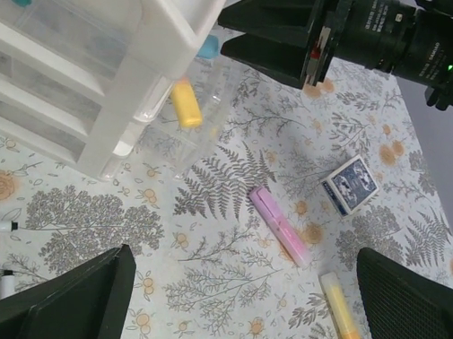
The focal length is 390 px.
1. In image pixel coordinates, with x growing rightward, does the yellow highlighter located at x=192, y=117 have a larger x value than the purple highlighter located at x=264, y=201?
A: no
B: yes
A: no
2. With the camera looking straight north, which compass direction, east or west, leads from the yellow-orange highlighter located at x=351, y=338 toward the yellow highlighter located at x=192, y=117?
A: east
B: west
B: west
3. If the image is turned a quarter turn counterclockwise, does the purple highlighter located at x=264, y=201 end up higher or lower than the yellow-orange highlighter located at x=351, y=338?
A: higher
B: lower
B: lower
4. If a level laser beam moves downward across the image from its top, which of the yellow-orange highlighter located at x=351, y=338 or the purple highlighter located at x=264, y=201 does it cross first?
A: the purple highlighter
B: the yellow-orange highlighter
A: the purple highlighter
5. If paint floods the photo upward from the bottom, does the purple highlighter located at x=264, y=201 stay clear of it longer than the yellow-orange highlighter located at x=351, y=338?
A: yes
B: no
A: yes
